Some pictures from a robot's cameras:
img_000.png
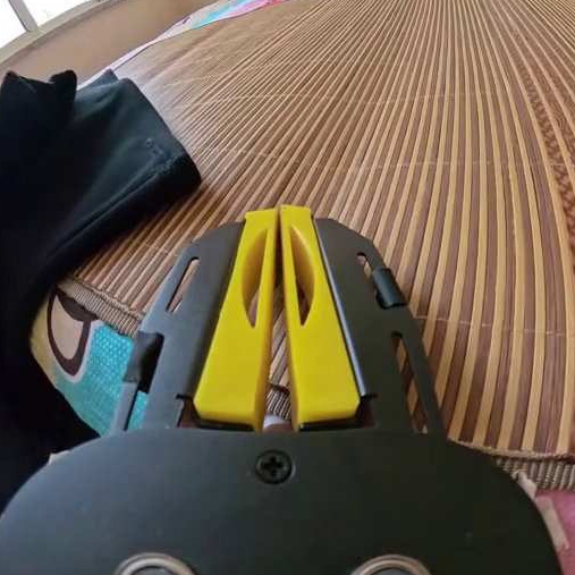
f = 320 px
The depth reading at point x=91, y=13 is 124 centimeters.
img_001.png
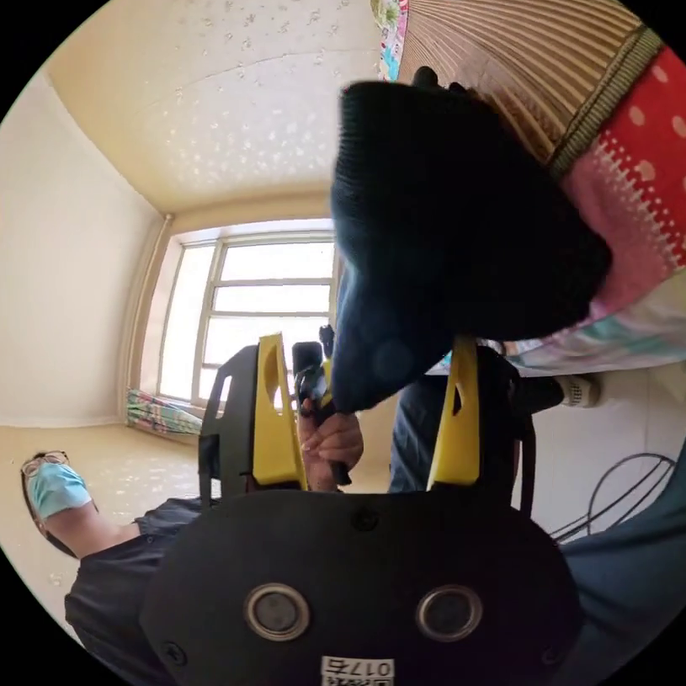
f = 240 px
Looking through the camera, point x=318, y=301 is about 266 centimeters away.
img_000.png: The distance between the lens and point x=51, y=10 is 119 centimeters.
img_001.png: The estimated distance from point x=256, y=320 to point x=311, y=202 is 150 centimeters.
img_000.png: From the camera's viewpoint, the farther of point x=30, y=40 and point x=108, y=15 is point x=108, y=15.
